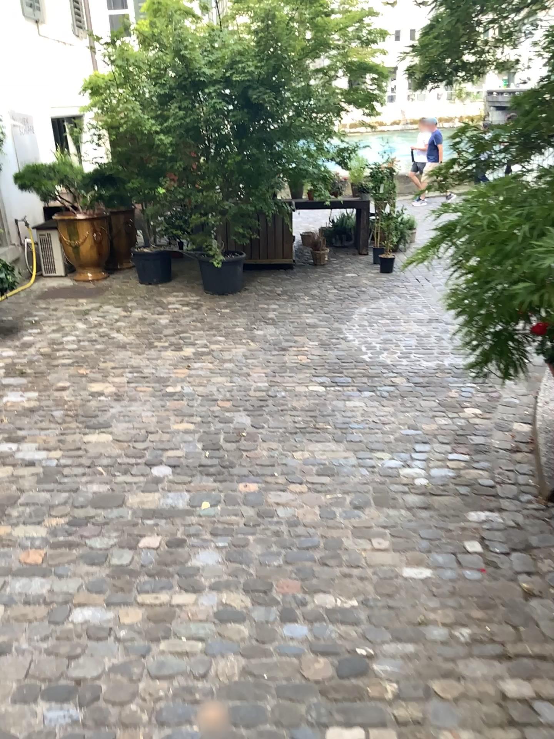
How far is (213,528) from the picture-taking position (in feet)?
8.46

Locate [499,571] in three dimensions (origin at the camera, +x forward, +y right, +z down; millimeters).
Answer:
(2344, 854, 803)

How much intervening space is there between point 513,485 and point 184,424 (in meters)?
1.77

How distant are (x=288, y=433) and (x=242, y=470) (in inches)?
18.6

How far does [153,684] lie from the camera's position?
1823 millimetres

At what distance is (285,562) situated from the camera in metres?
2.38

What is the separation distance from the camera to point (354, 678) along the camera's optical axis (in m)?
1.85

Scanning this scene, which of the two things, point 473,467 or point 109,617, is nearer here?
point 109,617

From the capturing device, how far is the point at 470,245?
138 cm

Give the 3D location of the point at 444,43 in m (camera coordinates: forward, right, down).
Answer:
(1.62, 0.45, -0.84)

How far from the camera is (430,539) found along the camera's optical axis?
2.53 m

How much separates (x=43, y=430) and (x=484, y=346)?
2.68m

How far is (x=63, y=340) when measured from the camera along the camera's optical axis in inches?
194

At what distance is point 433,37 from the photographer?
1.60 m

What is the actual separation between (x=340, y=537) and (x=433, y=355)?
7.82 feet

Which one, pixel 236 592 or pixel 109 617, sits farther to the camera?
pixel 236 592

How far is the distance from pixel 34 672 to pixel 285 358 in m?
2.97

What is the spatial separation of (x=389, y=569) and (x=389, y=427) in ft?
4.03

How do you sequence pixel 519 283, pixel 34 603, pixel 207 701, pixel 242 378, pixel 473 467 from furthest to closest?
pixel 242 378, pixel 473 467, pixel 34 603, pixel 207 701, pixel 519 283

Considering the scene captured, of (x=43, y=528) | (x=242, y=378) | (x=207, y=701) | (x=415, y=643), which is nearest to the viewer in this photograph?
(x=207, y=701)

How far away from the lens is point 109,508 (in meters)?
2.71

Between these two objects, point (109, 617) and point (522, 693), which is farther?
point (109, 617)

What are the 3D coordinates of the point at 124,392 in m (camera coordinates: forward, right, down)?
(3.93, -0.97, 0.20)
